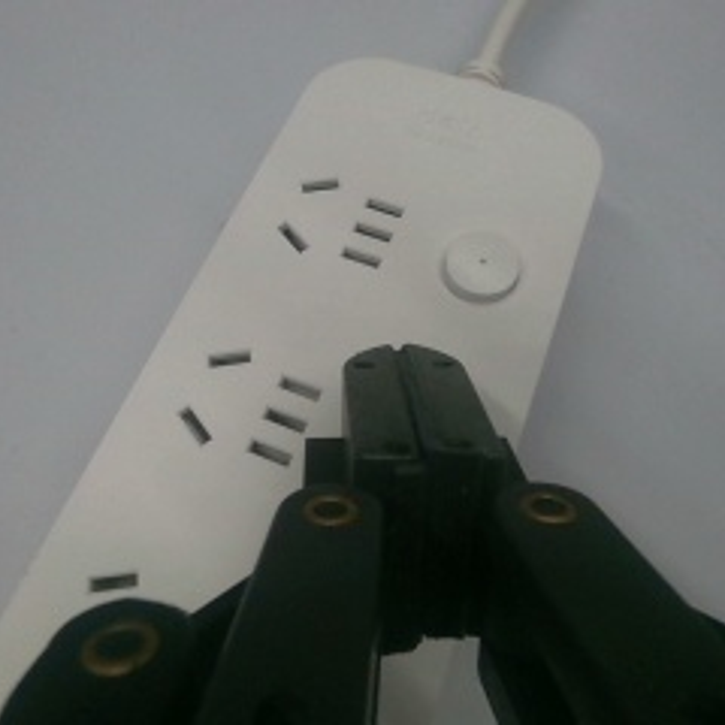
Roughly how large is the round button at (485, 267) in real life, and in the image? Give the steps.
True span ~ 1.5 cm
Edge pixels: (442, 267), (521, 267)
Apparent span = 521 - 442 = 79 px
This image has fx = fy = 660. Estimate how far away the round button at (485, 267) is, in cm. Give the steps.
Depth = focal length * true span / apparent span = 660 * 1.5 / 79 = 12.5 cm
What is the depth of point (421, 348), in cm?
10.6
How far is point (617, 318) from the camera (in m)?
0.15
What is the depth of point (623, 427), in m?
0.14
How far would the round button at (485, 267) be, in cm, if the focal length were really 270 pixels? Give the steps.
Depth = focal length * true span / apparent span = 270 * 1.5 / 79 = 5.1 cm
